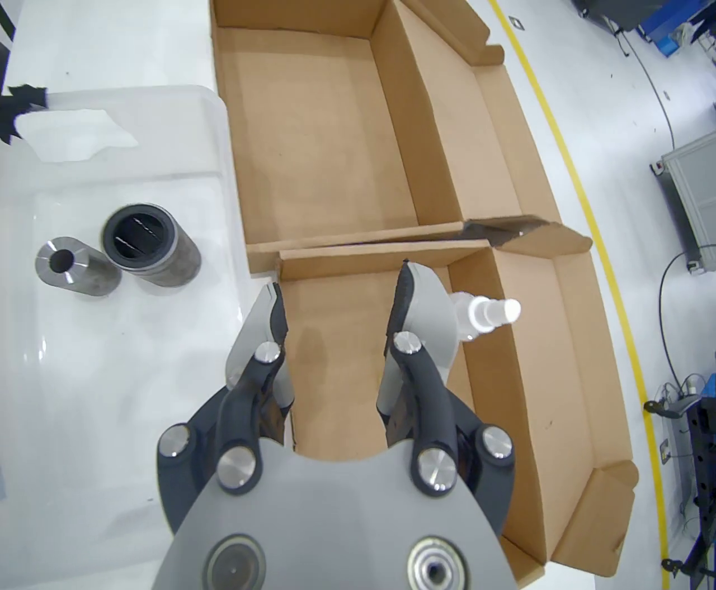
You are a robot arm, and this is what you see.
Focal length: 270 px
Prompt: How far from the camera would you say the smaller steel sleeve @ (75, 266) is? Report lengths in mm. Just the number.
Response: 186

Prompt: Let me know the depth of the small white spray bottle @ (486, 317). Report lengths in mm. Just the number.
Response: 179

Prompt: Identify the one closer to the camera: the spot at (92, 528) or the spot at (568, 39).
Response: spot at (92, 528)

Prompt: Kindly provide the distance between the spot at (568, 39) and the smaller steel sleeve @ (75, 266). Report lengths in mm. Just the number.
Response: 3055

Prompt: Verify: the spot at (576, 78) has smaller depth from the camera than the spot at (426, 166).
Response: nope

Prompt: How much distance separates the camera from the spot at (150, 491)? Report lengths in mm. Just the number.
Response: 213

